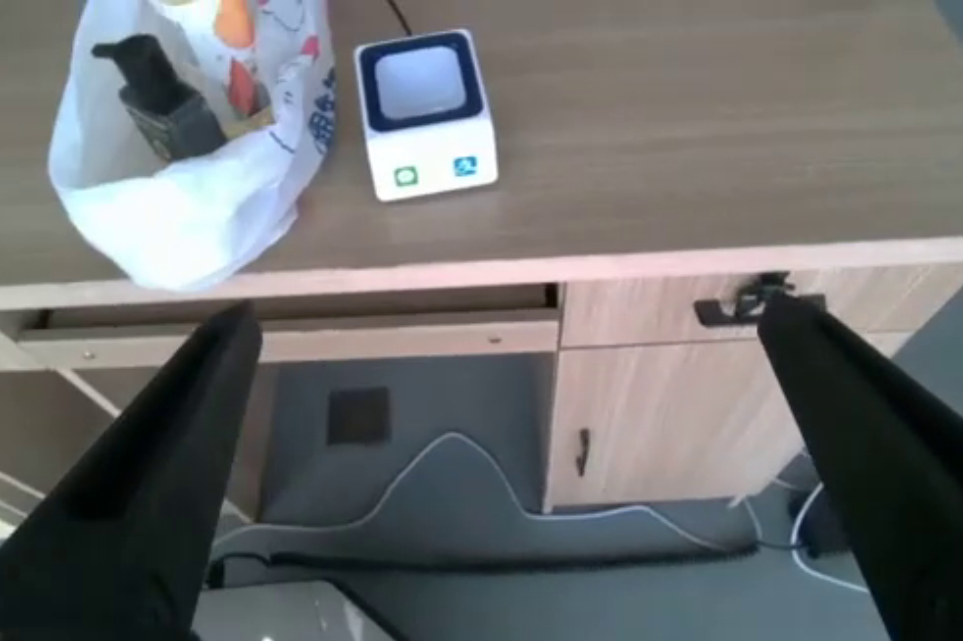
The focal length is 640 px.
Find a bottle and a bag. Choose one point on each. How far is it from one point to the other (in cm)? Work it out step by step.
Bottle: at (177, 124), depth ≈ 42.0 cm
Bag: at (181, 218), depth ≈ 40.1 cm
Gap across the image ≈ 6.8 cm
Depth gap = 42.0 − 40.1 = 1.9 cm
Total distance = √(gap across the image² + depth gap²) = √(6.8² + 1.9²) = 7.1 cm
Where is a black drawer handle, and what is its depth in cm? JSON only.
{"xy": [709, 304], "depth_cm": 50.1}
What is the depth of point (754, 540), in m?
1.04
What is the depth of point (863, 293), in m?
0.49
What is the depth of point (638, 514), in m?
1.07
